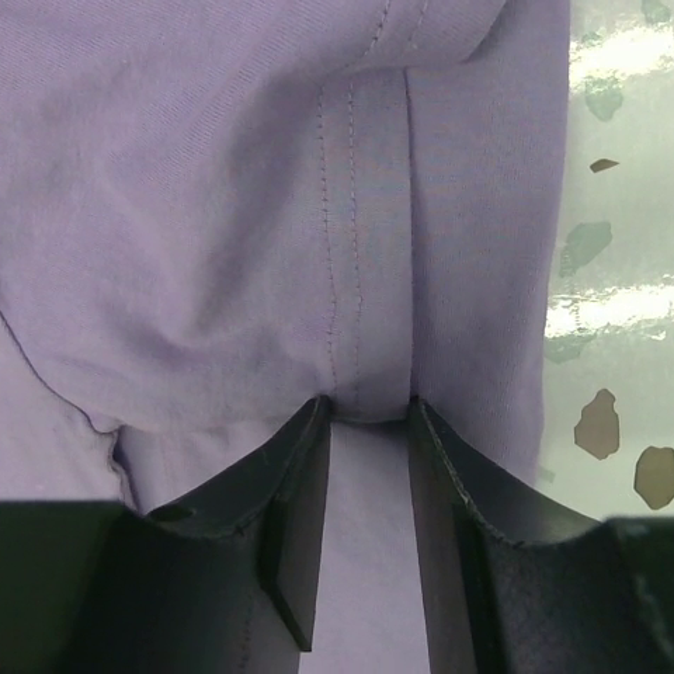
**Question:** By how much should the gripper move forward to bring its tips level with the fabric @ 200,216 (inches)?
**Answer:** Roughly 1.1 inches.

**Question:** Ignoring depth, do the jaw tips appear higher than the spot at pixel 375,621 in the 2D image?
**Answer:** Yes.

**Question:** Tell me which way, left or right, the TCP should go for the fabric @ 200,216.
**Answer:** Left.

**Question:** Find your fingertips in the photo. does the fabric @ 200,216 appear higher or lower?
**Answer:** Higher.

